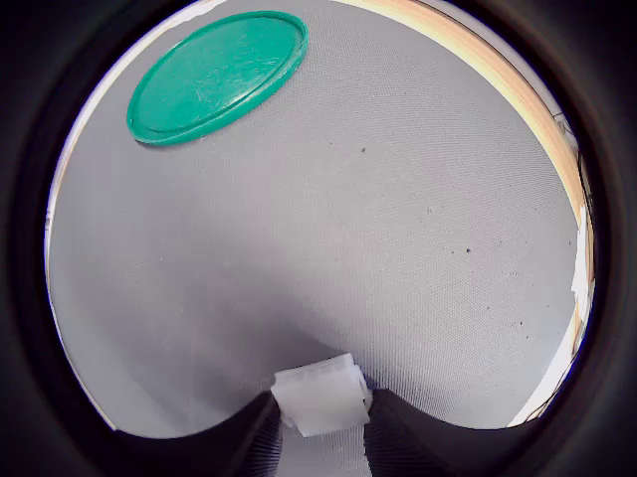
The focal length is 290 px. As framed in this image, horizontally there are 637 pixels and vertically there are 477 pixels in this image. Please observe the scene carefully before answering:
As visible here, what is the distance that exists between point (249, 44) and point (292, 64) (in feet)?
0.09

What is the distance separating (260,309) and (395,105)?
3.06 inches

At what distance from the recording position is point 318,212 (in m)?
0.08

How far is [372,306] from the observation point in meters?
0.08

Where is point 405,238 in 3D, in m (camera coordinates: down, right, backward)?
(-0.002, 0.024, -0.079)

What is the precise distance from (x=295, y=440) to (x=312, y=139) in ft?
0.34

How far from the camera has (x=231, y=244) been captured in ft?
0.26

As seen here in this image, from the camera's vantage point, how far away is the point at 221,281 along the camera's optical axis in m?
0.08

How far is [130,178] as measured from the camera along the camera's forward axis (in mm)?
77

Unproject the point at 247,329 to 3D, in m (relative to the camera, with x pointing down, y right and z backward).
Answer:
(0.024, -0.022, -0.077)

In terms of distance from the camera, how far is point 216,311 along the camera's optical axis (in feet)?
0.25

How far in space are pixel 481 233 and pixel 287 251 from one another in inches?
2.49

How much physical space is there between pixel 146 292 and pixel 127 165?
52 mm

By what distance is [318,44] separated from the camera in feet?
0.26

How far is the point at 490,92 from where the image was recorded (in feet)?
0.27

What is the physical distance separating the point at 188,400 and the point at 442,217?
112 mm

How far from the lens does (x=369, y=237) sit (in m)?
0.08

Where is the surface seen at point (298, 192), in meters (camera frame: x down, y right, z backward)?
(-0.015, -0.007, -0.078)
